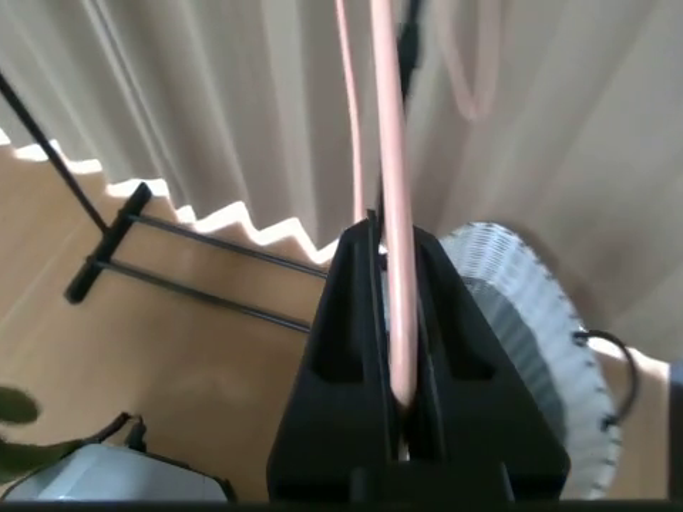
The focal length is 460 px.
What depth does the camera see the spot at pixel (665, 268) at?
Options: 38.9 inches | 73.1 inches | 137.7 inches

38.9 inches

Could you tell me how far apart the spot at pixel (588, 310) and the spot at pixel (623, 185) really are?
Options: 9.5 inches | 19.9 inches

19.9 inches

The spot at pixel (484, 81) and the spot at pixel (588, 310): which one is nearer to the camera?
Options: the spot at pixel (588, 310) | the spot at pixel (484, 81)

the spot at pixel (484, 81)

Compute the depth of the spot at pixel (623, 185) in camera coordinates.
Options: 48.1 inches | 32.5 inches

32.5 inches

